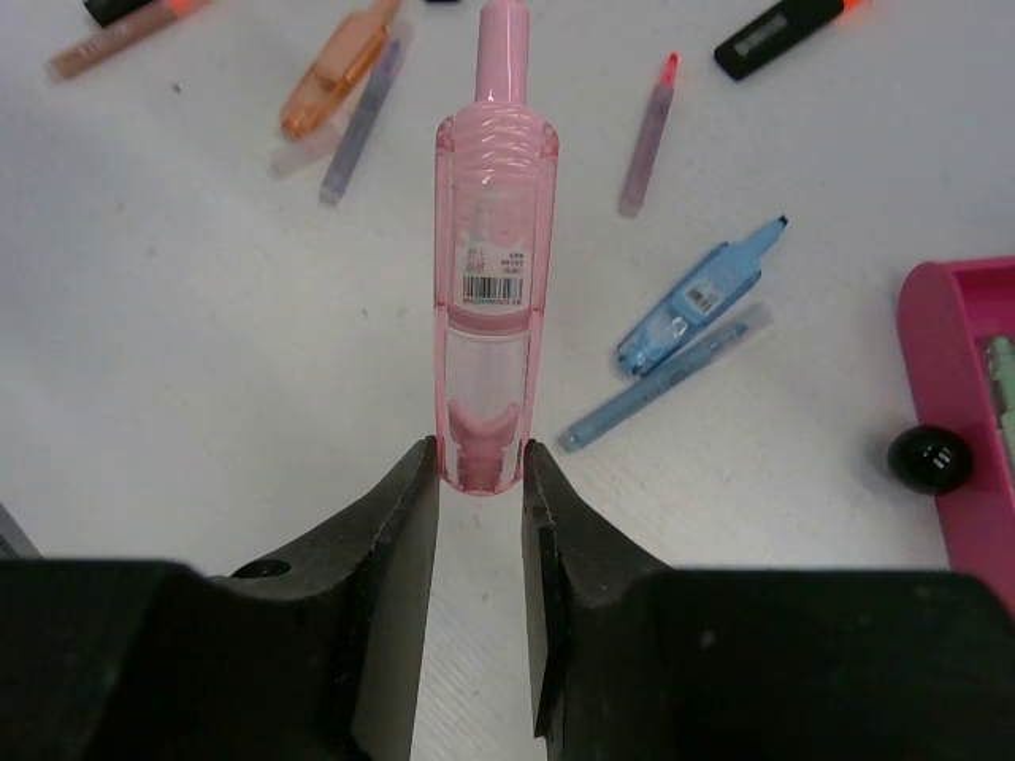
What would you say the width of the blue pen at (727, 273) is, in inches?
1.0

